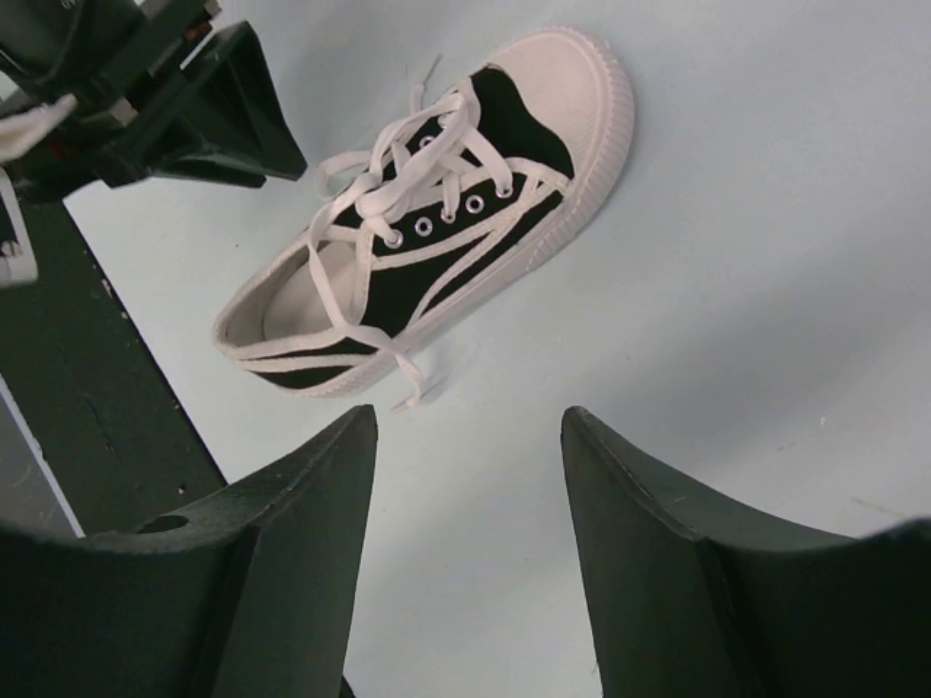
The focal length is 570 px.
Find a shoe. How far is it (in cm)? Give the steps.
Position in the image: (476, 185)
Opposite edges: (274, 383), (599, 42)
Span in pixels = √((599 - 274)² + (383 - 42)²) = 471 px
Actual span ≈ 23.2 cm
Distance from the camera = focal length · actual span / span in pixels = 570 · 23.2 / 471 = 28.1 cm
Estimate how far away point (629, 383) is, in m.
0.301
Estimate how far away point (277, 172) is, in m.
0.296
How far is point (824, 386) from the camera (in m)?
0.275
